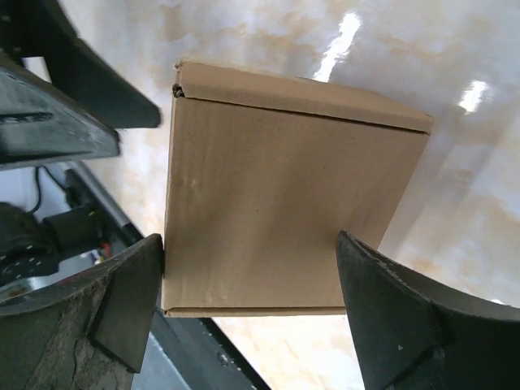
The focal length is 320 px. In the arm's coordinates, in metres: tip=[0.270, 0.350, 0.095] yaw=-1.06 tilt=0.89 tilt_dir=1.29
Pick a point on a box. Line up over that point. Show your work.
Box: pixel (284, 162)
Going straight down, the gripper lands at: (252, 240)
Offset right in the image ~ 0.018 m
Offset up in the image ~ 0.039 m
Image right, in the arm's axes = (cos(yaw), sin(yaw)) = (cos(-1.06), sin(-1.06)) = (0.489, -0.872)
Image up, in the arm's axes = (-sin(yaw), cos(yaw)) = (0.872, 0.489)
Move = offset right * image right + offset up * image up = 0.018 * (0.489, -0.872) + 0.039 * (0.872, 0.489) = (0.043, 0.003) m
New position = tip + move = (0.270, 0.350) + (0.043, 0.003) = (0.313, 0.353) m
Length of the move = sqrt(0.043**2 + 0.003**2) = 0.043 m
Lined up to begin with (within 0.02 m)? 0.043 >= 0.02, so no
